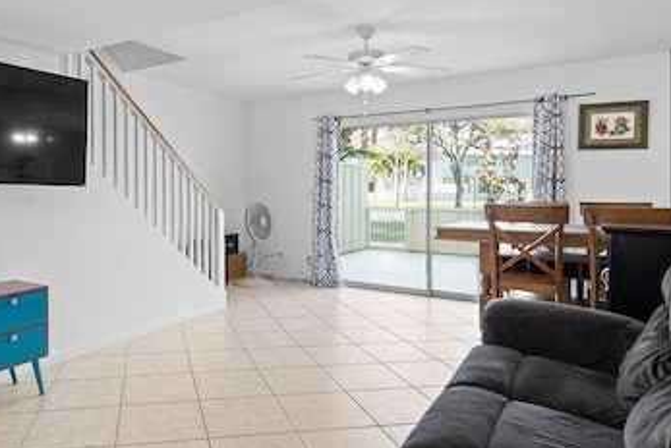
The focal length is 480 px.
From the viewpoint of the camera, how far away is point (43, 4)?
218 centimetres

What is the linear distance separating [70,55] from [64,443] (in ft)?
8.28

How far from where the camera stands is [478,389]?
1946mm

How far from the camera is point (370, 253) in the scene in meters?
6.99

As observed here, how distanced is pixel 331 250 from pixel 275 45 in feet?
9.27

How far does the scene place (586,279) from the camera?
4.16 metres

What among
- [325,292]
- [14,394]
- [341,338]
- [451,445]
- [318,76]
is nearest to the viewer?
[451,445]

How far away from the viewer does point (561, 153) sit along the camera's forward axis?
17.0ft

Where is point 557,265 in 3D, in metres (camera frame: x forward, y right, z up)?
(3.83, 1.46, -0.27)

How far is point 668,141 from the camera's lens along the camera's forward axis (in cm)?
491

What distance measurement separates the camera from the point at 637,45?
181 inches

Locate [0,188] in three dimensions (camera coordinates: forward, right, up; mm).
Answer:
(2647, -2138, 218)

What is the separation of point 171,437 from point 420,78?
4.41 m

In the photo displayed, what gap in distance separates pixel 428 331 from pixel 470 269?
1838 millimetres

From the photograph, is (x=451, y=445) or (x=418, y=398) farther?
(x=418, y=398)

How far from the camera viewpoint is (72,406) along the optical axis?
8.25 feet

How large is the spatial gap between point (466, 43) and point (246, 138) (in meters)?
3.32

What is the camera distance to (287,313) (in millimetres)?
4754

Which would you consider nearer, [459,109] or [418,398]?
[418,398]

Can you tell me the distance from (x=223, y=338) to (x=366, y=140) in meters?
3.46

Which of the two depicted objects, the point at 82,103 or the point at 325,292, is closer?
the point at 82,103

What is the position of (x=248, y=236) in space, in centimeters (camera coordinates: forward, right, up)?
(651, -126, -17)

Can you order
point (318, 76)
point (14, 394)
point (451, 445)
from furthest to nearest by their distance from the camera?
point (318, 76) > point (14, 394) > point (451, 445)
